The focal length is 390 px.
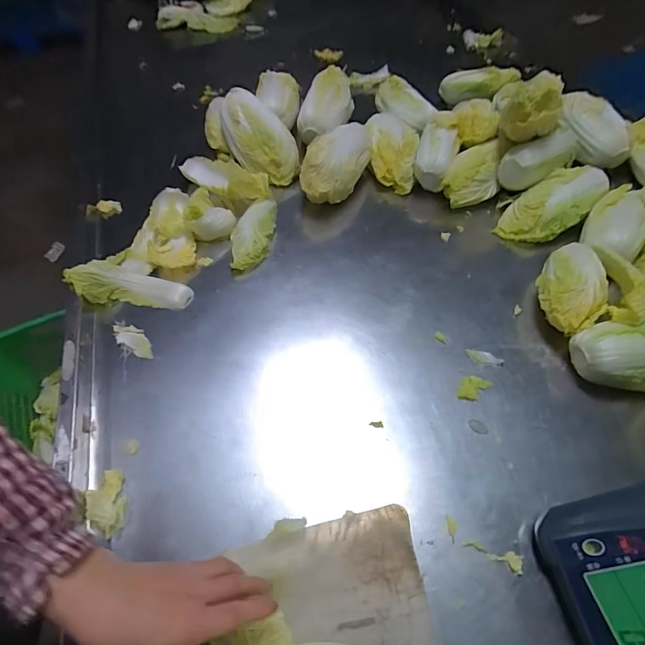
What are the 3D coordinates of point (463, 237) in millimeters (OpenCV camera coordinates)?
(244, -145, 692)

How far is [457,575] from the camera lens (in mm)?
381

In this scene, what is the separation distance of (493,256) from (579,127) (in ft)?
1.072

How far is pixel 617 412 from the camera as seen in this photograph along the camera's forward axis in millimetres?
499

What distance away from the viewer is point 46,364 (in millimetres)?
1312

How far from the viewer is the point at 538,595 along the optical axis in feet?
1.223

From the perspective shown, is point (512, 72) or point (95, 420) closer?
point (95, 420)

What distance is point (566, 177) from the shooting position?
679 millimetres

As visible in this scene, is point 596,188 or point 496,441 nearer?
point 496,441

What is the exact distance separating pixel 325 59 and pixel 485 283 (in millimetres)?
882

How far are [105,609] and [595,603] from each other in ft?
1.336

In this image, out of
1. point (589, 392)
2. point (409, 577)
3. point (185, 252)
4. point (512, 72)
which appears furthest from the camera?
point (512, 72)

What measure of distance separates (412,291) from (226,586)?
452mm

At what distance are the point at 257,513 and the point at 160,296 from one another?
1.155 feet

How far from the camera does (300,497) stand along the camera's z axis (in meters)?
0.428

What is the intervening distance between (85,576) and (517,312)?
1.955ft

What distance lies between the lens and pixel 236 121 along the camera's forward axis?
725 mm

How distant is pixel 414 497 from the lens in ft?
1.391

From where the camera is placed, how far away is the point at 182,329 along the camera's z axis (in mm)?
560

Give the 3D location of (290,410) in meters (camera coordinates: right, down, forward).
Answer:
(-0.042, 0.116, 0.493)

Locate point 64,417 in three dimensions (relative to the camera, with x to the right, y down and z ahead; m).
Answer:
(-0.310, 0.115, 0.443)

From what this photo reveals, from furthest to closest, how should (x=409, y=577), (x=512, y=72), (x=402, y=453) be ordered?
(x=512, y=72), (x=402, y=453), (x=409, y=577)

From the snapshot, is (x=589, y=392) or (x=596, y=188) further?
(x=596, y=188)
